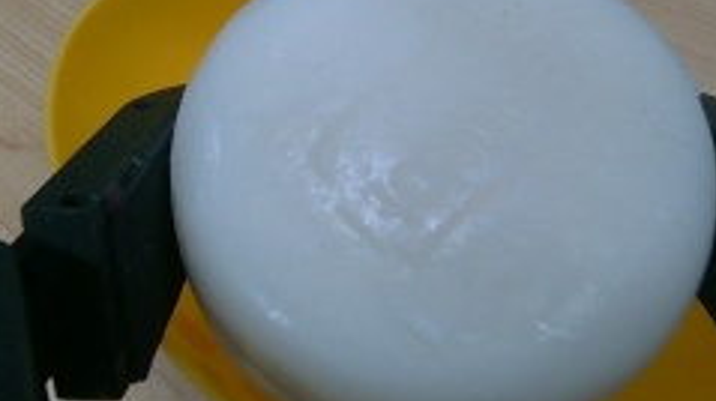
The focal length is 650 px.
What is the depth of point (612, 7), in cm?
8.4
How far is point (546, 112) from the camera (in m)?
0.075
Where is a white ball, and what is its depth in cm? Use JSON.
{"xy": [444, 157], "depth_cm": 7.2}
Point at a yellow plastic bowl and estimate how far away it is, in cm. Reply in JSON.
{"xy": [139, 40], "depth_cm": 11.9}
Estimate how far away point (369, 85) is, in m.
0.076
